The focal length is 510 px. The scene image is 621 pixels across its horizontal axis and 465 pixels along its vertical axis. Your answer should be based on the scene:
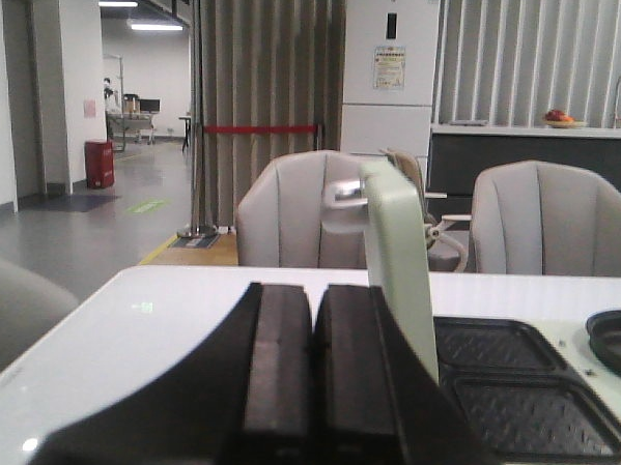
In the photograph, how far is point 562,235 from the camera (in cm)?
144.2

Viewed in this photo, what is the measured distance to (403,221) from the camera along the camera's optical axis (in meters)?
0.336

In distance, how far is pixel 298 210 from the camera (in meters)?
1.569

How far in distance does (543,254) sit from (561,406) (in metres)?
1.117

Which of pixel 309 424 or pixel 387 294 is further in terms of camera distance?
pixel 387 294

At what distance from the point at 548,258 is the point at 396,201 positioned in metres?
1.277

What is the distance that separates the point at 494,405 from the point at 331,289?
0.389m

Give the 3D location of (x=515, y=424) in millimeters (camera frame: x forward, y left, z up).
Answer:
(420, -165, -154)

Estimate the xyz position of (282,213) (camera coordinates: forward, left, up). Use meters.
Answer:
(1.564, 0.086, 0.058)

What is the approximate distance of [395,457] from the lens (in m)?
0.073

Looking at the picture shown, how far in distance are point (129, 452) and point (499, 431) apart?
403 millimetres

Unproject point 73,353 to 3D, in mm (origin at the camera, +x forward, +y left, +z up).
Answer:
(634, 288, -146)

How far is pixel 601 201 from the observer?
1412 millimetres

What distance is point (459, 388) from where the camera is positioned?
0.468 m

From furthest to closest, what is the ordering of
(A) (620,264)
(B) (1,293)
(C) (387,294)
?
(A) (620,264) → (B) (1,293) → (C) (387,294)

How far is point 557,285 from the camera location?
901mm

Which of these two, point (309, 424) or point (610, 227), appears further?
point (610, 227)

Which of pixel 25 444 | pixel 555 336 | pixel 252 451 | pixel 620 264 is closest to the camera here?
pixel 252 451

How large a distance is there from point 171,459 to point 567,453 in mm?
399

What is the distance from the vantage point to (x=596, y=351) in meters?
0.520

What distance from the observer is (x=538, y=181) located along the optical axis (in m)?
1.474

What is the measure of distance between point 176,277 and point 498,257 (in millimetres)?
881

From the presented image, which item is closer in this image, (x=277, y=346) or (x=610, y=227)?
(x=277, y=346)
